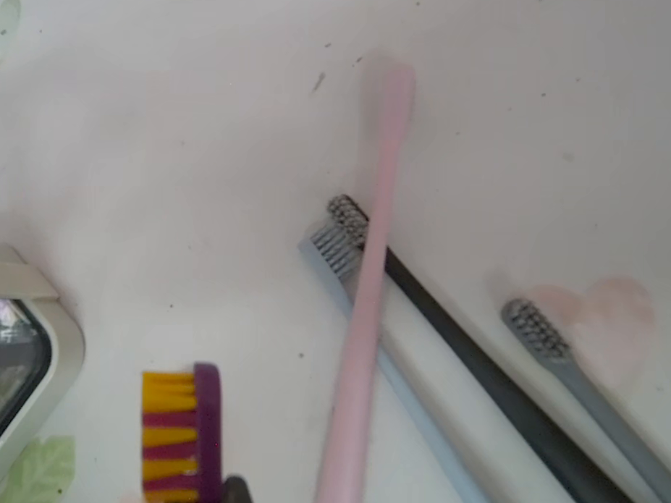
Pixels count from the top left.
What is the distance between the camera and point column 621, row 220 (m)? about 0.193 m
Please compute the straight-line distance between point column 460, row 491 and point column 484, row 370. Measure in m. about 0.039 m
Find the real distance, not the image one, between point column 507, row 215 and point column 546, row 90. Measure in m. about 0.045 m
Point column 546, row 90 — depth (m)? about 0.200 m
Is the gap between the camera and point column 441, row 5 smaller than 0.1 m? (yes/no) no
Distance of point column 621, row 220 relative to point column 273, row 68 (m)? about 0.135 m
Find the distance between point column 507, row 215 and the camera. Measure in m. about 0.196 m
